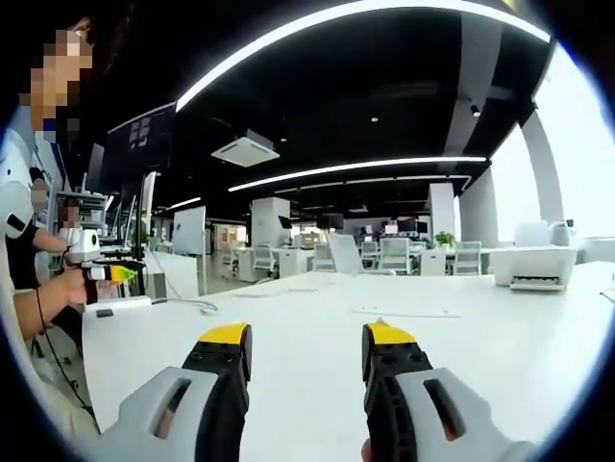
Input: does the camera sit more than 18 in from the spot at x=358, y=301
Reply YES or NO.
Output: YES
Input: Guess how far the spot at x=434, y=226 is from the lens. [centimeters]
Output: 469
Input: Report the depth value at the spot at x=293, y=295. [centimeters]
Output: 69
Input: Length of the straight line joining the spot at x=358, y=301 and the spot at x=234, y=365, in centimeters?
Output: 59
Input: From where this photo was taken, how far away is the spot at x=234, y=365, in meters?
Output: 0.07
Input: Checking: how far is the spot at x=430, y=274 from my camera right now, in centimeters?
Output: 261
